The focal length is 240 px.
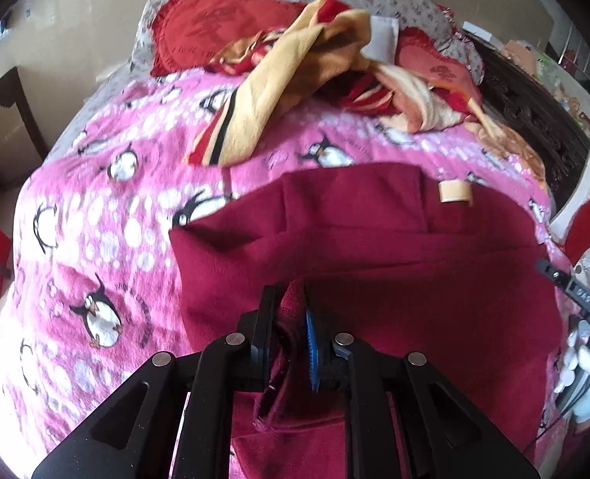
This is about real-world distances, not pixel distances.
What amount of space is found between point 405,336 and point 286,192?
0.119 meters

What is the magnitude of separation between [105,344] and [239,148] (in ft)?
0.585

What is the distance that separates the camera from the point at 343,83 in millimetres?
211

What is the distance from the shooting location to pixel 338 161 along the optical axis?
7.51 inches

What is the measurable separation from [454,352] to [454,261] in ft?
0.231

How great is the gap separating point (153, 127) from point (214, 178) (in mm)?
121

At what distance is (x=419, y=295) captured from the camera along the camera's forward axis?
0.140 m

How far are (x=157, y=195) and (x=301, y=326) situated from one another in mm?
142

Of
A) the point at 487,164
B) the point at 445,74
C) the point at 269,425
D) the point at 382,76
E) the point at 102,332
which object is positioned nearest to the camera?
the point at 269,425

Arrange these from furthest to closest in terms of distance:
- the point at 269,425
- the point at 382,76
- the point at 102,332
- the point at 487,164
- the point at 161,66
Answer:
the point at 161,66 → the point at 487,164 → the point at 382,76 → the point at 102,332 → the point at 269,425

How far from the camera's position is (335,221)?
0.527 feet

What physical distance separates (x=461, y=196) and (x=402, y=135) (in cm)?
11.2

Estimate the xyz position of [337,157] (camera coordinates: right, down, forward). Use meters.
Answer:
(0.036, -0.069, 0.193)

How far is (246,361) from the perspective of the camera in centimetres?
7.2

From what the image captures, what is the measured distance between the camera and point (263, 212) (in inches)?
5.93

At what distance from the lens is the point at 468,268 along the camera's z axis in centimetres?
15.4

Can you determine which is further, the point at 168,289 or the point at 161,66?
the point at 161,66

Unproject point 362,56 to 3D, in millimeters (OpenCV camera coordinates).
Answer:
(78, -207, 204)

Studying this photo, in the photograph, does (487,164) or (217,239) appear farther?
(487,164)

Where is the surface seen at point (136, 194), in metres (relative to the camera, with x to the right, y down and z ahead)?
(-0.126, -0.036, 0.158)

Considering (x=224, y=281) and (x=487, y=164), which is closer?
(x=224, y=281)

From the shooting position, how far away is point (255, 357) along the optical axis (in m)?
0.072

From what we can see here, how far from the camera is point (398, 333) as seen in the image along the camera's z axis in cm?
12.8
